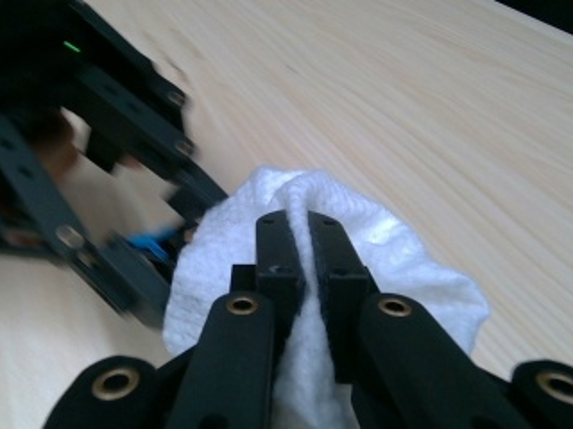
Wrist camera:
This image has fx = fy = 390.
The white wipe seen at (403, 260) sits 10 cm from the camera.
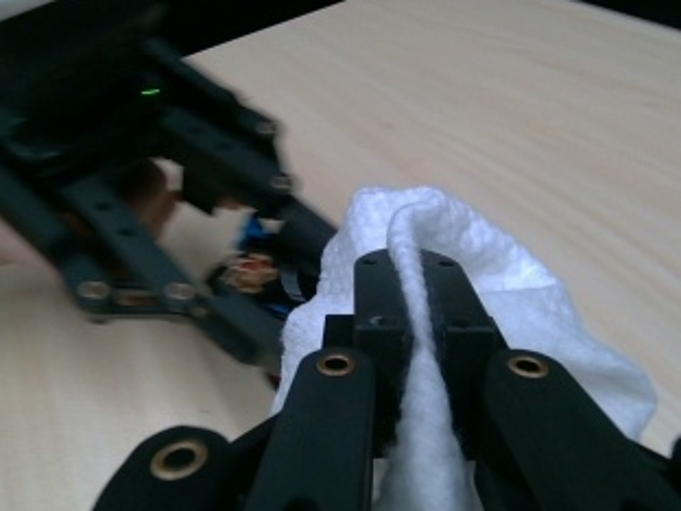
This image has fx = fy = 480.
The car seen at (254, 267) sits 16 cm from the camera.
